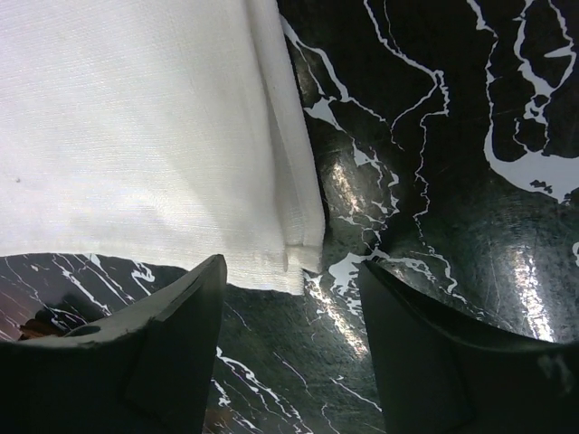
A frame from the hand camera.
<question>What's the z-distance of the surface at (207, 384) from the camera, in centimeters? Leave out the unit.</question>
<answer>12.0</answer>
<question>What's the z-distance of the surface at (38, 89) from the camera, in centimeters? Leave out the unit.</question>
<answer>14.8</answer>
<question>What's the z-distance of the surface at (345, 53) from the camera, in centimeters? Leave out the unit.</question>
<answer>10.4</answer>
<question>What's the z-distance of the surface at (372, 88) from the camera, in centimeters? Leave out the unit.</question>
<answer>10.7</answer>
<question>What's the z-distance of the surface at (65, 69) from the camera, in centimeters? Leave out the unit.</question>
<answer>13.7</answer>
